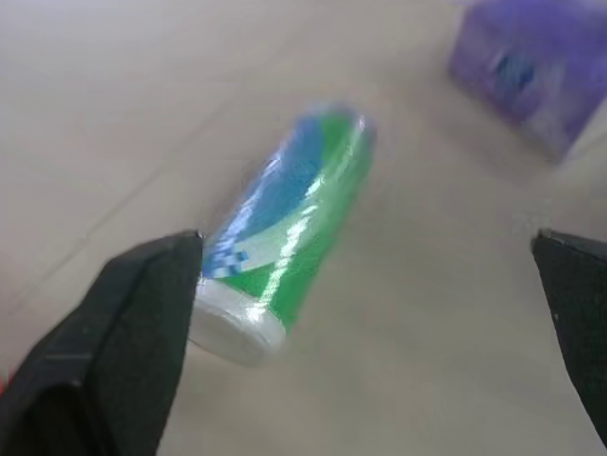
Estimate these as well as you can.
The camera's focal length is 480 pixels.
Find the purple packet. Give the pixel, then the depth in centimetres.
column 549, row 56, 27 cm
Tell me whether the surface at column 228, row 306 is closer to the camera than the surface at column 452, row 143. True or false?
true
